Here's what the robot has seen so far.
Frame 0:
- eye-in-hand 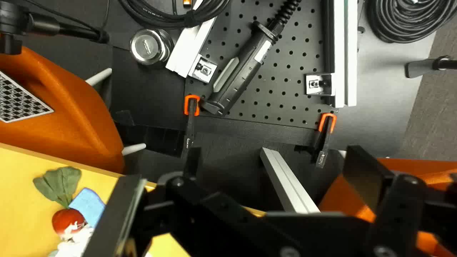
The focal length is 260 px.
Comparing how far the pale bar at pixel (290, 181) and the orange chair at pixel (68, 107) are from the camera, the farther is the pale bar.
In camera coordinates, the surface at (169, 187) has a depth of 11.0 centimetres.
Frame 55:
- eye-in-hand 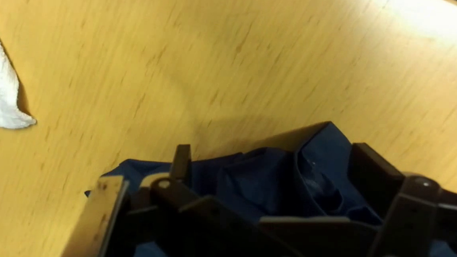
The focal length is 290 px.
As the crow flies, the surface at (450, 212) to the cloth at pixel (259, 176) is 13.8 centimetres.
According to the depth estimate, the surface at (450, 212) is 11.4 centimetres from the camera.
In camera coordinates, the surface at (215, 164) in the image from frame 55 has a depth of 26.1 centimetres.
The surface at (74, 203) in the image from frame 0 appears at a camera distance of 71.4 centimetres.
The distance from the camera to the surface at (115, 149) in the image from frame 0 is 98.3 centimetres.
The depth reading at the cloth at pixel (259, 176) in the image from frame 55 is 23.9 centimetres.
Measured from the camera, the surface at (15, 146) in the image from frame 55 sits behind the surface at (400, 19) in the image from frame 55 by 9.2 centimetres.
